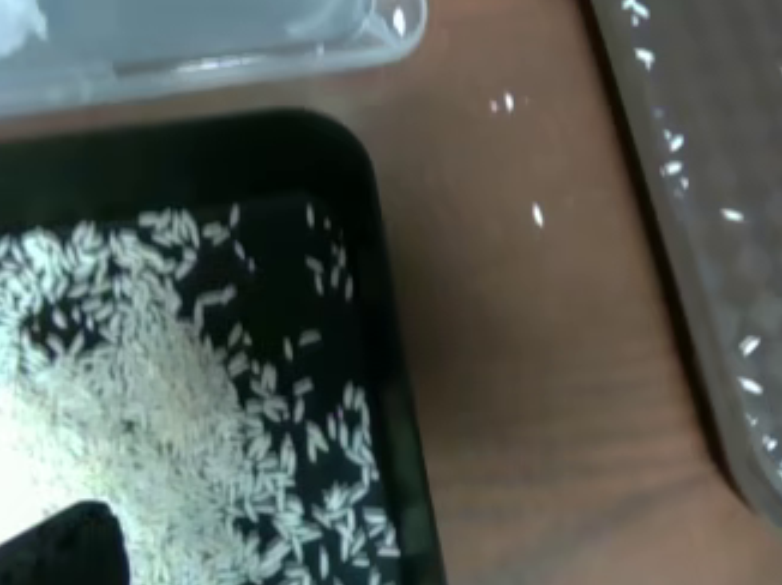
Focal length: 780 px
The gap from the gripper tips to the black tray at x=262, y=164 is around 173 millimetres.
